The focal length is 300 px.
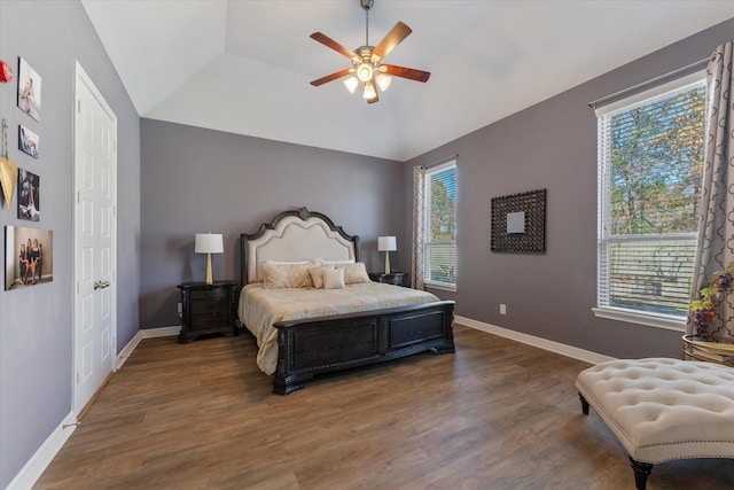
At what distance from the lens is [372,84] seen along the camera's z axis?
309 cm

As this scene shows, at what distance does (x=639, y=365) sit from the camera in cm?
200

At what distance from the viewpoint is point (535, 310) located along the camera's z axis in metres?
3.74

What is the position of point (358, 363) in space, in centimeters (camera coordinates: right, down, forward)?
(-8, 113, 290)

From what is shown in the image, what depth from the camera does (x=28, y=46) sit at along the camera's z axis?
1535 mm

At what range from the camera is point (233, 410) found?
2.26 meters

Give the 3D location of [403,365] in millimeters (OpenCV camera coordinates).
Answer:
(372, 1241, 3129)

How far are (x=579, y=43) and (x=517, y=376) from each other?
10.8 feet

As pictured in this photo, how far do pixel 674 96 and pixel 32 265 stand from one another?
479 cm

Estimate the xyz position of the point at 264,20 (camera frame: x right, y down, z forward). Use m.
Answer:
(-1.12, -2.46, 3.32)

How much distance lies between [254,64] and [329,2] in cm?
153

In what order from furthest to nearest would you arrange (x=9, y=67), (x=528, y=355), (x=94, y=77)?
(x=528, y=355), (x=94, y=77), (x=9, y=67)

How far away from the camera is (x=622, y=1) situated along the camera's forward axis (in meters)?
2.56

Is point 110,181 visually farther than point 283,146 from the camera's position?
No

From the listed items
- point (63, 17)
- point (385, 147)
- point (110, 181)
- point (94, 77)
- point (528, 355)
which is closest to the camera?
point (63, 17)

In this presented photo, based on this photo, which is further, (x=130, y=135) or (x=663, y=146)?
(x=130, y=135)

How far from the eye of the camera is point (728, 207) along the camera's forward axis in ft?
7.42

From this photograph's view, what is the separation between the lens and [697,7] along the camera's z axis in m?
2.38

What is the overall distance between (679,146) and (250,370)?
442 centimetres

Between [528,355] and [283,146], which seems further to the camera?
[283,146]

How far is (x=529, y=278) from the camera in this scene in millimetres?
3828

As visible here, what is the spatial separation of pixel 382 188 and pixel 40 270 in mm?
4898

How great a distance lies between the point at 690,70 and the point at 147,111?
19.0 ft
